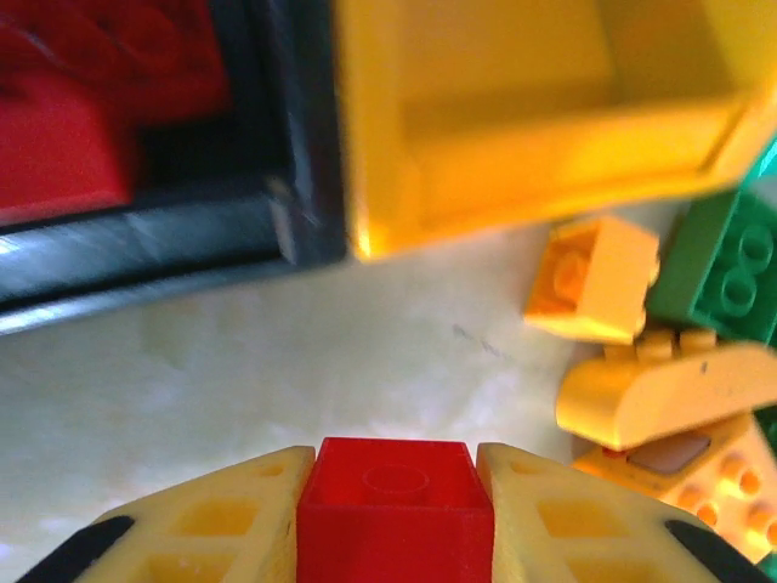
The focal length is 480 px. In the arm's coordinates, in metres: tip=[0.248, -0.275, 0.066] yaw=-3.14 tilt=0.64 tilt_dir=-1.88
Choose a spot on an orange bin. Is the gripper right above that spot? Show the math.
Orange bin: pixel (494, 112)
Going straight down, the gripper lands at: (394, 440)
Offset right in the picture ~ 0.044 m
Offset up in the picture ~ 0.095 m
Picture right, in the arm's axes = (cos(yaw), sin(yaw)) = (cos(-3.14), sin(-3.14)) = (-1.000, -0.002)
Picture up, in the arm's axes = (-sin(yaw), cos(yaw)) = (0.002, -1.000)
Move = offset right * picture right + offset up * picture up = 0.044 * (-1.000, -0.002) + 0.095 * (0.002, -1.000) = (-0.044, -0.095) m
Target = tip + move = (0.248, -0.275) + (-0.044, -0.095) = (0.204, -0.370) m
Distance to move = sqrt((-0.044)**2 + (-0.095)**2) = 0.105 m
Lined up (within 0.02 m)? 0.105 >= 0.02, so no
